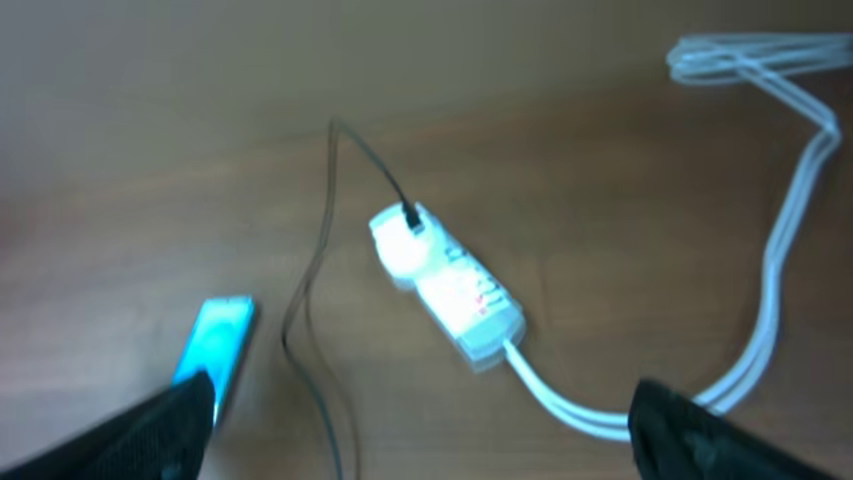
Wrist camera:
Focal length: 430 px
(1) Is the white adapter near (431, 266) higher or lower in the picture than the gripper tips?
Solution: higher
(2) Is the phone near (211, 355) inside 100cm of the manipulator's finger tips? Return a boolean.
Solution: true
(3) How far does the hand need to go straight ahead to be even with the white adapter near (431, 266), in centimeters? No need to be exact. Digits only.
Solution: 31
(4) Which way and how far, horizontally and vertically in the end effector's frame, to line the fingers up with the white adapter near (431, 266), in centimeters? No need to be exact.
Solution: right by 1 and down by 13
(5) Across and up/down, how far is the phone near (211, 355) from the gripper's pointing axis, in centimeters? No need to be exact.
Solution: left by 22 and down by 23
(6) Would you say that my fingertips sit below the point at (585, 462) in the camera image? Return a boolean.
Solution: false
